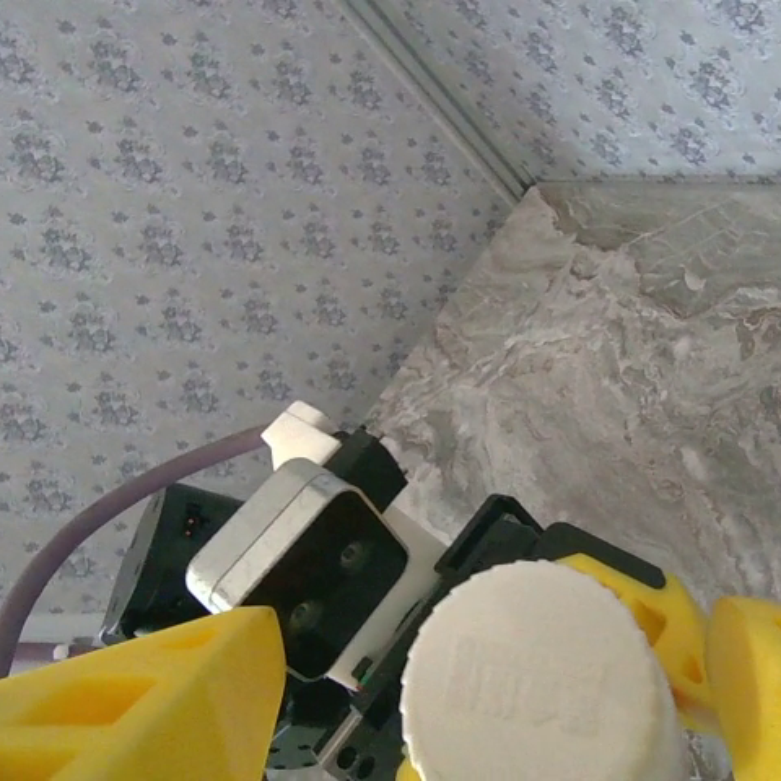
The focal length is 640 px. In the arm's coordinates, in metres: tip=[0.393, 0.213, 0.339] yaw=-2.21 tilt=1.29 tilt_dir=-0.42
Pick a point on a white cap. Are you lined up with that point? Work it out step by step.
White cap: pixel (537, 676)
Going straight down, the gripper lands: below the picture
Error right in the picture: about 0.013 m
Error up in the picture: about -0.012 m (measured in the arm's xy plane; from this camera angle, the point appears above the landing spot)
Picture right, in the arm's axes = (cos(yaw), sin(yaw)) = (cos(-2.21), sin(-2.21)) = (-0.597, -0.803)
Picture up, in the arm's axes = (-sin(yaw), cos(yaw)) = (0.803, -0.597)
Move = error right * picture right + error up * picture up = 0.013 * (-0.597, -0.803) + (-0.012) * (0.803, -0.597) = (-0.017, -0.003) m
Target = tip + move = (0.393, 0.213) + (-0.017, -0.003) = (0.376, 0.210) m
Length of the move = sqrt((-0.017)^2 + (-0.003)^2) = 0.017 m
Lined up (within 0.02 m)? 0.017 < 0.02, so yes
